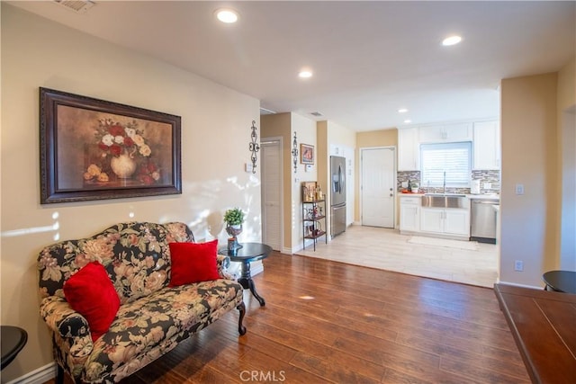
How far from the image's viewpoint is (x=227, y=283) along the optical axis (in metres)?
2.32

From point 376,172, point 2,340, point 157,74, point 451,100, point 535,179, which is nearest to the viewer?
point 2,340

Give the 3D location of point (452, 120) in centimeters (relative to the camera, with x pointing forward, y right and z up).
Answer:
(560, 338, 148)

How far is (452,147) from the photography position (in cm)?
602

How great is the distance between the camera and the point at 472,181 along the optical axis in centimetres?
580

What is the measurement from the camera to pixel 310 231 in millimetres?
5223

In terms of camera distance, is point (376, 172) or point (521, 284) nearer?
point (521, 284)

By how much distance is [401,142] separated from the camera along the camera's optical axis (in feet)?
21.1

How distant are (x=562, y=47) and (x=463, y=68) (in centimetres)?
75

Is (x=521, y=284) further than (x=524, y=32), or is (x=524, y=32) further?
(x=521, y=284)

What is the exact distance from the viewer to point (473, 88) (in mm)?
3576

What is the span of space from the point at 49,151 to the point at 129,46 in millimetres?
1107

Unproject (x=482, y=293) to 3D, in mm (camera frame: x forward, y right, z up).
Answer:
(3146, 2256, -1178)

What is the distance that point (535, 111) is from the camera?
10.1 feet

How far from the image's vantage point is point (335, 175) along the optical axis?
18.9ft

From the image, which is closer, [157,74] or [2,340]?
[2,340]

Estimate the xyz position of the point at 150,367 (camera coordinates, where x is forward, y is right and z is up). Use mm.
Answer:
(1996, -1008, -1289)

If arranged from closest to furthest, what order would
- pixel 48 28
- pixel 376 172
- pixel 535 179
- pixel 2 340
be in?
pixel 2 340, pixel 48 28, pixel 535 179, pixel 376 172

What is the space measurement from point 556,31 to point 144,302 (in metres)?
3.80

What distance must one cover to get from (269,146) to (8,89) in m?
3.55

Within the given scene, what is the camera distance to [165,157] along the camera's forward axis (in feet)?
8.70

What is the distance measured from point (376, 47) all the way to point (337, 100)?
5.44 feet

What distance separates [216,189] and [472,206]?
16.7 feet
